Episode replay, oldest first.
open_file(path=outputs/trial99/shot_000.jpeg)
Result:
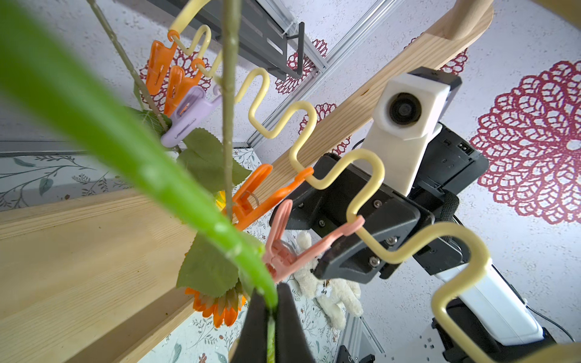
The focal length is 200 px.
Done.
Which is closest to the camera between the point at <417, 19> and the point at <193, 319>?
The point at <417, 19> and the point at <193, 319> differ in depth, and the closer of them is the point at <193, 319>.
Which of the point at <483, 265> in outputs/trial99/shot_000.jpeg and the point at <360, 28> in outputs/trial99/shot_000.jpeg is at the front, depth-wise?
Between the point at <483, 265> in outputs/trial99/shot_000.jpeg and the point at <360, 28> in outputs/trial99/shot_000.jpeg, the lens is nearest to the point at <483, 265> in outputs/trial99/shot_000.jpeg.
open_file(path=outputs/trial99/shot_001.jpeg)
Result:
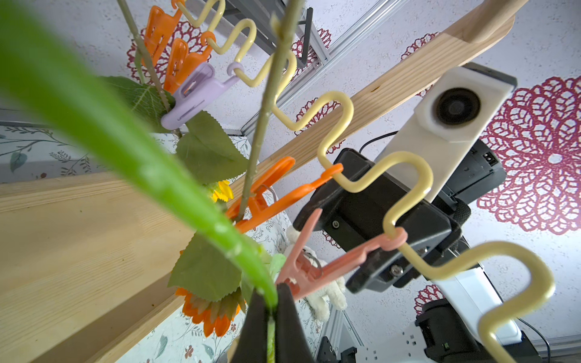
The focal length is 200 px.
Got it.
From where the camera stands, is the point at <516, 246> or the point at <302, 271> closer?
Between the point at <302, 271> and the point at <516, 246>, the nearer to the camera turns out to be the point at <516, 246>.
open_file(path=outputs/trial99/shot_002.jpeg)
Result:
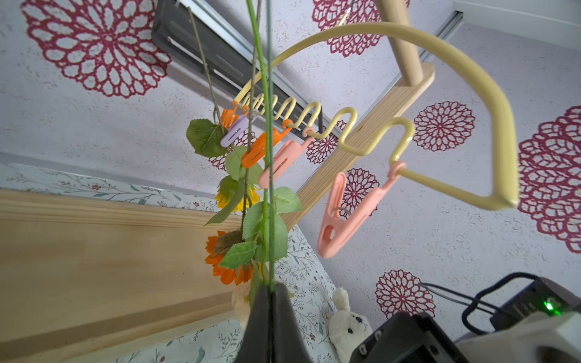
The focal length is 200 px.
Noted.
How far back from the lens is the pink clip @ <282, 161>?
Measured from the camera, the pink clip @ <282, 161> is 20.7 centimetres away.
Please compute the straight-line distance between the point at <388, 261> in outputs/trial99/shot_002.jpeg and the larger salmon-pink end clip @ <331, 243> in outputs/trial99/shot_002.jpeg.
As the crow flies, the point at <388, 261> in outputs/trial99/shot_002.jpeg to the larger salmon-pink end clip @ <331, 243> in outputs/trial99/shot_002.jpeg is 72.1 centimetres.
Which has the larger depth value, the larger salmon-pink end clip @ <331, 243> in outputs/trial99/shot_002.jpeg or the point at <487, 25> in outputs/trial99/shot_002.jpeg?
Comparing the point at <487, 25> in outputs/trial99/shot_002.jpeg and the larger salmon-pink end clip @ <331, 243> in outputs/trial99/shot_002.jpeg, the more distant object is the point at <487, 25> in outputs/trial99/shot_002.jpeg.
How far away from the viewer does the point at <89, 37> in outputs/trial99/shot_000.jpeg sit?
From the lens, the point at <89, 37> in outputs/trial99/shot_000.jpeg is about 29.9 centimetres away.
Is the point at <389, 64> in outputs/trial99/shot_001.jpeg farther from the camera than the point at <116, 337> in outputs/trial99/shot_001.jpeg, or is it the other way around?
Between the point at <389, 64> in outputs/trial99/shot_001.jpeg and the point at <116, 337> in outputs/trial99/shot_001.jpeg, the more distant from the lens is the point at <389, 64> in outputs/trial99/shot_001.jpeg.
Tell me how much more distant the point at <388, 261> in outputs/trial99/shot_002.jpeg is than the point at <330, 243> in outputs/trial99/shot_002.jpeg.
The point at <388, 261> in outputs/trial99/shot_002.jpeg sits deeper in the scene than the point at <330, 243> in outputs/trial99/shot_002.jpeg, by 57.8 centimetres.
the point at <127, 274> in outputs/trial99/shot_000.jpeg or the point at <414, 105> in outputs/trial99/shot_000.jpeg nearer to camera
Of the point at <127, 274> in outputs/trial99/shot_000.jpeg and the point at <414, 105> in outputs/trial99/shot_000.jpeg, the lower depth value goes to the point at <414, 105> in outputs/trial99/shot_000.jpeg.
